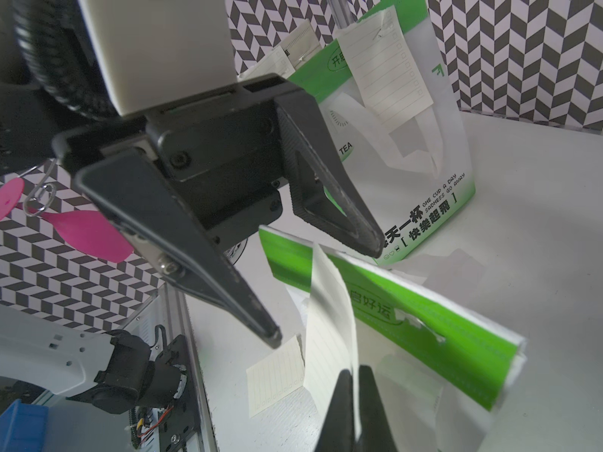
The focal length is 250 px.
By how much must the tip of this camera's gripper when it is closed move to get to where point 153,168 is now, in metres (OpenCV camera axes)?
(-0.072, -0.073, 0.011)

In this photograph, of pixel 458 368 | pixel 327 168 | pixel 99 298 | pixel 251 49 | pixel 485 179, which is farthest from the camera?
pixel 99 298

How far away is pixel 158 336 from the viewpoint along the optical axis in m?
0.555

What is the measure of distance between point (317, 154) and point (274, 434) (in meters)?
0.367

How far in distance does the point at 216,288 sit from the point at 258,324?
19 mm

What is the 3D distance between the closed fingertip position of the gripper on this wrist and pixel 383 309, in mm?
28

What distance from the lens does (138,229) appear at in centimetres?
9.6

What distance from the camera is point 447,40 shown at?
0.435 m

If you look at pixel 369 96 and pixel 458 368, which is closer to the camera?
pixel 458 368

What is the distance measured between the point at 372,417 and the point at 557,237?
375 millimetres

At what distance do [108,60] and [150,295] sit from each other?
0.725 metres

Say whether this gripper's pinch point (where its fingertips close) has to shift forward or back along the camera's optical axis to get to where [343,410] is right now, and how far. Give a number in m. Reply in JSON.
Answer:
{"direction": "back", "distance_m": 0.024}

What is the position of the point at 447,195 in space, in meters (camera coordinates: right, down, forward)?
(0.212, -0.041, 0.341)

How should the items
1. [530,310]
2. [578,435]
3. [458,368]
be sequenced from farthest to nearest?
[530,310], [578,435], [458,368]

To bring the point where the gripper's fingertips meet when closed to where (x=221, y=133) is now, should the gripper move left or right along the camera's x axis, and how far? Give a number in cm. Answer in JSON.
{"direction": "left", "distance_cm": 5.3}

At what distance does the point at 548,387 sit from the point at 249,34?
73.0cm

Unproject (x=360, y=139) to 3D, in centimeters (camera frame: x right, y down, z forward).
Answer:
(6.7, -8.9, 27.8)

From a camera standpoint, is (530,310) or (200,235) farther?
(530,310)

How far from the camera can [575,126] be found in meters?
0.333

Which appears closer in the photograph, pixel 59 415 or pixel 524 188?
pixel 524 188

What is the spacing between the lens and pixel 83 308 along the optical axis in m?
0.660

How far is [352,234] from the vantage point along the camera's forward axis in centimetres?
11.7

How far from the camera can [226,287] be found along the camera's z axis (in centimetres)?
9.2

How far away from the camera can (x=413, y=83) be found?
26.1 cm

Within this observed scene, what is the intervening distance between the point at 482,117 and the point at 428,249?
288mm

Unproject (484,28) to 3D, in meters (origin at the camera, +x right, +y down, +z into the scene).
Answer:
(0.288, -0.292, 0.371)

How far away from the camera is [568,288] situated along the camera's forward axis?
0.245 meters
